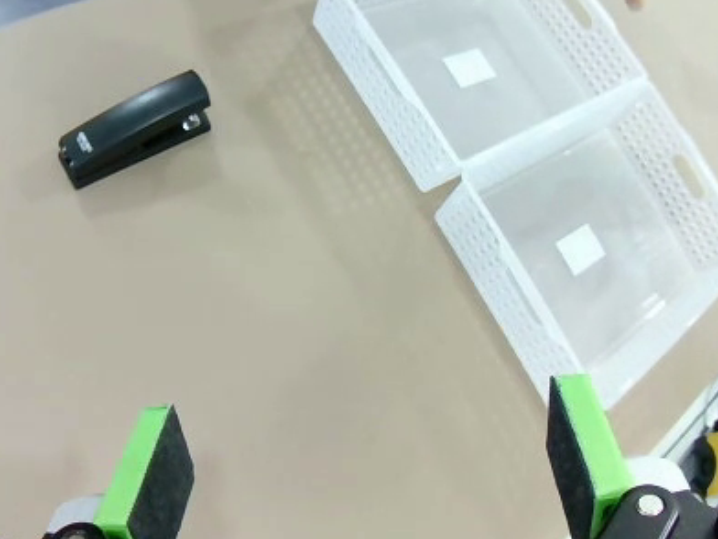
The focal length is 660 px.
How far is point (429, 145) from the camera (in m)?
0.52
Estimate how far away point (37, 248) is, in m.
0.45
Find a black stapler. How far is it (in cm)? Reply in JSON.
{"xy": [162, 116], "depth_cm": 46.7}
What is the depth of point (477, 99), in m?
0.62
